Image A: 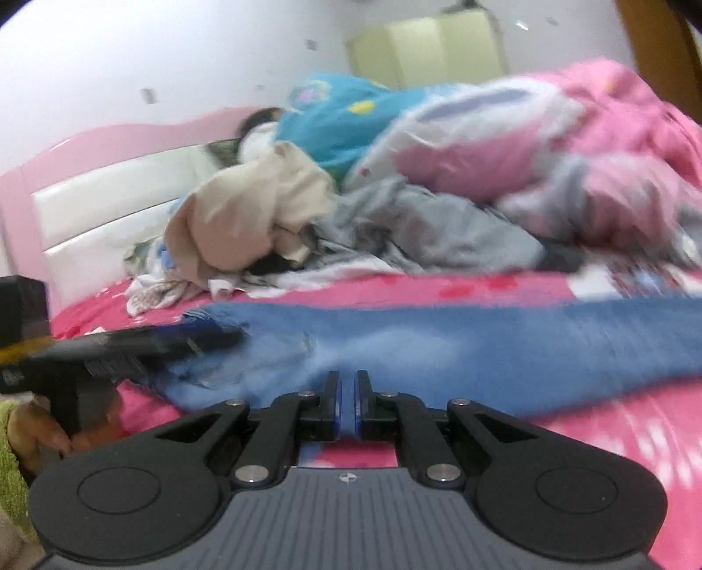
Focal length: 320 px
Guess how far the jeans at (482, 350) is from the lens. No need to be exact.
28 cm
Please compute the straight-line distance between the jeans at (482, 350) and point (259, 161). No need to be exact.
49 cm
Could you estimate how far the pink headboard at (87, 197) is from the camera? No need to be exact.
77 cm
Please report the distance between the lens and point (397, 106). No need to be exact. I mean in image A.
61 cm
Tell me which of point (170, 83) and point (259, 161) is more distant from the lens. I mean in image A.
point (170, 83)
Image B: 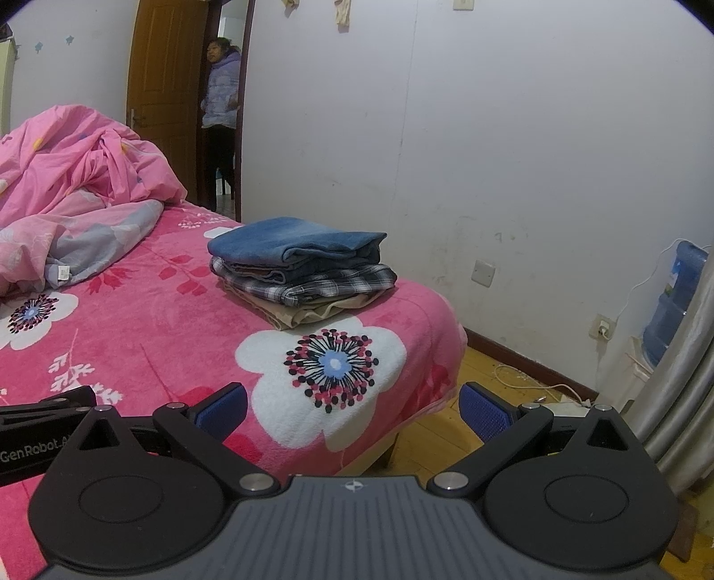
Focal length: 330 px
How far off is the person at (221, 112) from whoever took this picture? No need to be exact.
231 cm
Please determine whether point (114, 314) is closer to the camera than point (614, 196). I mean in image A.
nope
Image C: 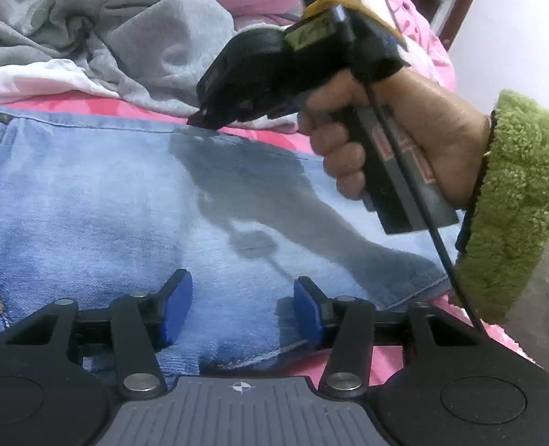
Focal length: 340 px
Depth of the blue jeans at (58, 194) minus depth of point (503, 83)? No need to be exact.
-130 cm
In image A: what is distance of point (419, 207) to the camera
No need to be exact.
50 cm
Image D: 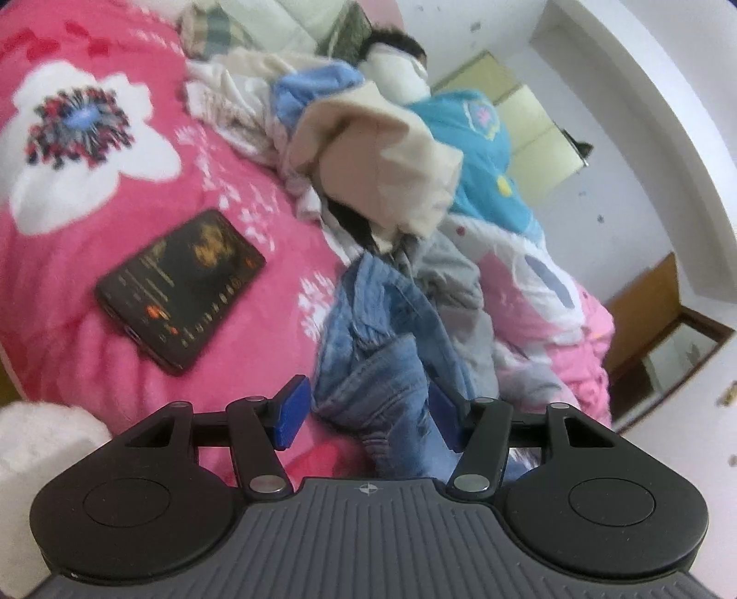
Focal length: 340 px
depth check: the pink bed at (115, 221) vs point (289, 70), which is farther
point (289, 70)
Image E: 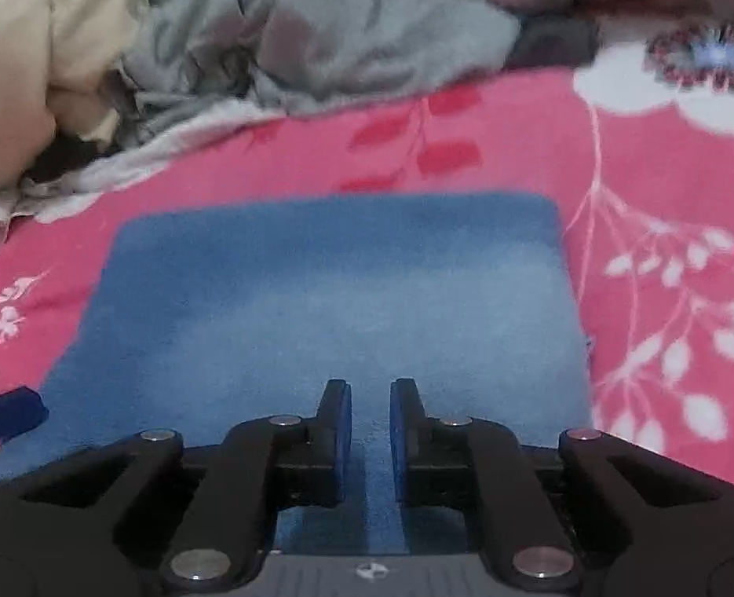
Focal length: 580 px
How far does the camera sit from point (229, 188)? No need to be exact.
44 cm
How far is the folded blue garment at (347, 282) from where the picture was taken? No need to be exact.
24 cm
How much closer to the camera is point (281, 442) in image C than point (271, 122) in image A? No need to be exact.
94 cm
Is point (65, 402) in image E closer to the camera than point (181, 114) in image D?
yep
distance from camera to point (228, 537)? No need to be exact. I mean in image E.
6 cm
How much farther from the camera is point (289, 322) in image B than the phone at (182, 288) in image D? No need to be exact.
26 cm
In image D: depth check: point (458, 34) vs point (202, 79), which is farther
point (458, 34)
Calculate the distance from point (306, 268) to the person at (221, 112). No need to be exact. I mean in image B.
262 cm
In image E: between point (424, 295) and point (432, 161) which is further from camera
point (432, 161)
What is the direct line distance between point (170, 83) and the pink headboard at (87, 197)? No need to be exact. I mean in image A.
62 cm
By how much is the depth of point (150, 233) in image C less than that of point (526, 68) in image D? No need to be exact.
196 cm
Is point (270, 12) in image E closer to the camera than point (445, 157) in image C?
nope
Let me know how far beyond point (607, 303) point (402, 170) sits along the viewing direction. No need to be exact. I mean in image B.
40 cm
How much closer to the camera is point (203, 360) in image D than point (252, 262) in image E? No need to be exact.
7 cm
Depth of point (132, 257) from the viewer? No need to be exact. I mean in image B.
68 cm
